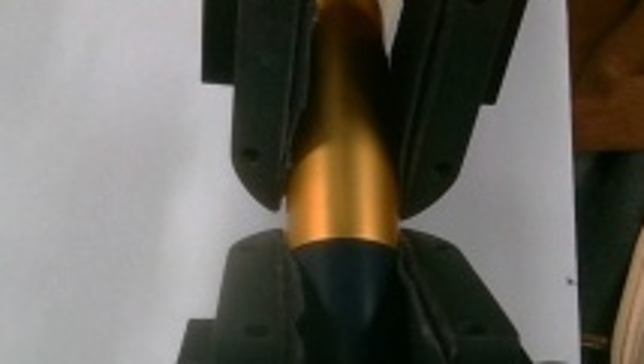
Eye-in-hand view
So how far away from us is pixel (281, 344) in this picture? Depth: 2.7 in.
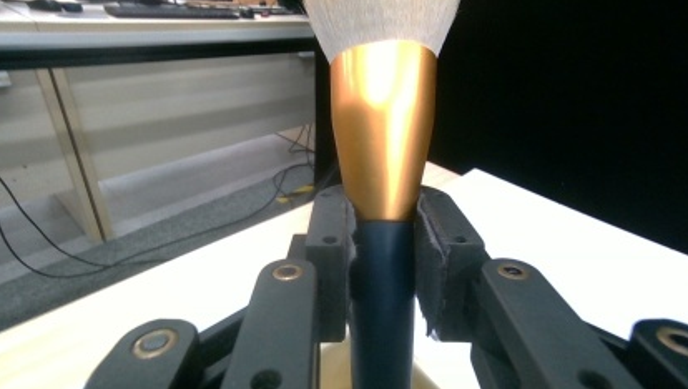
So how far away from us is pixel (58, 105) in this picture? Depth: 39.8 in.
